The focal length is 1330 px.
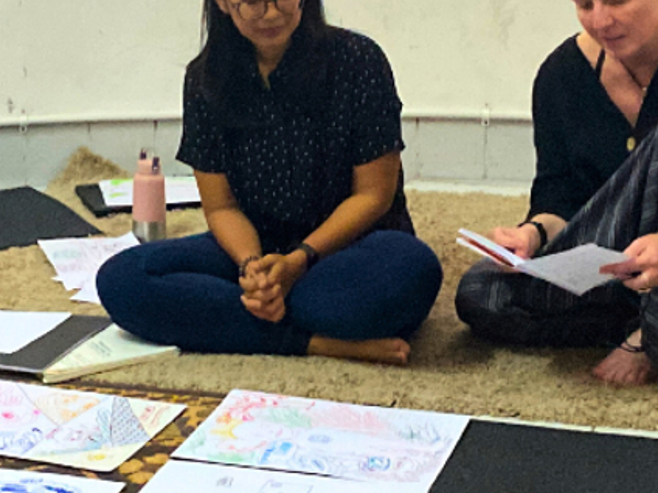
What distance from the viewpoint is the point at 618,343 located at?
7.81 feet

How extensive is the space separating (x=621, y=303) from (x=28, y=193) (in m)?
1.93

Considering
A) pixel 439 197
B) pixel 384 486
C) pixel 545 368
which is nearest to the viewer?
pixel 384 486

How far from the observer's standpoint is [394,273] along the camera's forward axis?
7.60 feet

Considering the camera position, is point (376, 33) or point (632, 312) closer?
point (632, 312)

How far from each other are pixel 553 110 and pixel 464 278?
347mm

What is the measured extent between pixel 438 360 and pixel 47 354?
2.26 ft

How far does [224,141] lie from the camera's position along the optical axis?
2.47m

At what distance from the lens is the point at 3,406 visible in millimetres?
2155

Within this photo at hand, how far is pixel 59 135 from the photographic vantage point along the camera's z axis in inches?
150

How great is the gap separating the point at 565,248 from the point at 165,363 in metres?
0.72

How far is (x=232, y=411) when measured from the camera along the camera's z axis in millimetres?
2110

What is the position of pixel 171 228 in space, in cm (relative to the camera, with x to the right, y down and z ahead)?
(-38, -4, 328)

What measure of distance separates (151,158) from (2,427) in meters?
1.18

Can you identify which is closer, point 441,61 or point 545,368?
point 545,368

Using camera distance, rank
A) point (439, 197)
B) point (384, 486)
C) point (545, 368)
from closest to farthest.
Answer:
point (384, 486)
point (545, 368)
point (439, 197)

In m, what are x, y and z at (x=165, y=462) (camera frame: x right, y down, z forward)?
(-0.24, 0.32, 1.96)

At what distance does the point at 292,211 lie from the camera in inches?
97.1

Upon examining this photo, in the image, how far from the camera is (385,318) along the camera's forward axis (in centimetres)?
232

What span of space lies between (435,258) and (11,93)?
1.81m

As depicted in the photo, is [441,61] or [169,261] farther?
[441,61]

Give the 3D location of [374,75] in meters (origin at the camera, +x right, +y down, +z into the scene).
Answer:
(0.08, -0.31, 2.40)

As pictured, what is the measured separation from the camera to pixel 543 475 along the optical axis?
74.8 inches
